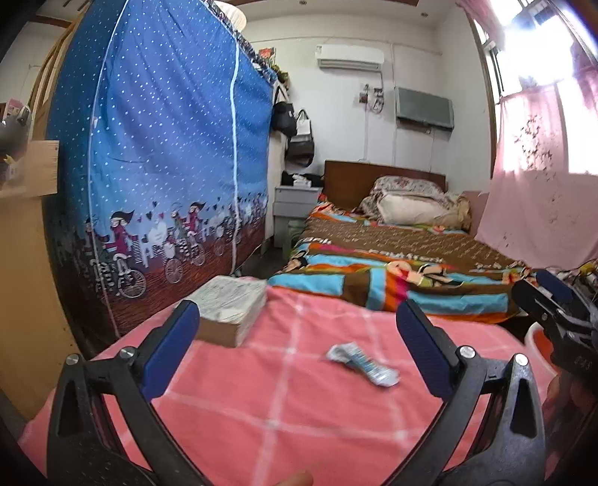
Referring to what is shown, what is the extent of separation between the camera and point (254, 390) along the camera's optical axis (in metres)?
0.174

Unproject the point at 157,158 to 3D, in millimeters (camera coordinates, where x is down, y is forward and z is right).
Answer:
(-253, 600, -432)

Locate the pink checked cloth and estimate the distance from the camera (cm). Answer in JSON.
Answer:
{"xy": [262, 419], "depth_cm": 14.2}

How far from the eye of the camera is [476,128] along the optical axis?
1476mm

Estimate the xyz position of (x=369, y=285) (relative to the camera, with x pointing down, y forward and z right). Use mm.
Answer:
(119, 553, 190)

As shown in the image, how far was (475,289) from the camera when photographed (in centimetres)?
54.3

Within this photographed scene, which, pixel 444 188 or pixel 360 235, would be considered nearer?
pixel 360 235

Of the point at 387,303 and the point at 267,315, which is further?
the point at 387,303

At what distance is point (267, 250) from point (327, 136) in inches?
56.65

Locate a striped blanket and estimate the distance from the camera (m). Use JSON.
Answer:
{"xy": [396, 277], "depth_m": 0.590}

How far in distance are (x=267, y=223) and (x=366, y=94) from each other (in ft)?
6.093

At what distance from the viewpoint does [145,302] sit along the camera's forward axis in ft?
1.964

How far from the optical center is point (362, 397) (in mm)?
169

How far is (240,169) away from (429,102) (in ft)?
7.616

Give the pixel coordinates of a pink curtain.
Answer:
(538, 209)

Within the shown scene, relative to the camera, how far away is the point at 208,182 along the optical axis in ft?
2.924

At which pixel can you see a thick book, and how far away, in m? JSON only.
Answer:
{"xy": [230, 308], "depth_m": 0.257}

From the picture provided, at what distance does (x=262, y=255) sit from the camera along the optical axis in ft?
6.245

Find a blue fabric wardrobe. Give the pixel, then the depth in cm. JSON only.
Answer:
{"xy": [161, 180], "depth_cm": 63.7}

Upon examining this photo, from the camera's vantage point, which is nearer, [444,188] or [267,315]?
[267,315]

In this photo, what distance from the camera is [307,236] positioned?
1177 millimetres

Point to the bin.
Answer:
(535,338)

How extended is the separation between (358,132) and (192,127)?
207.4 cm
